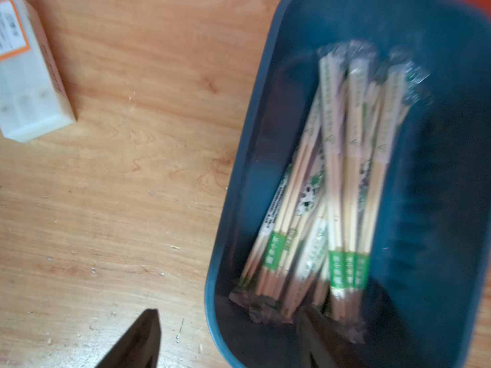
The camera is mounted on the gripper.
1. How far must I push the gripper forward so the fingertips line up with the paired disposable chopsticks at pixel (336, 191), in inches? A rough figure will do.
4
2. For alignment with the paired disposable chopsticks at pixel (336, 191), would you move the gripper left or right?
right
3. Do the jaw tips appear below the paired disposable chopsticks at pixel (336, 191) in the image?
yes
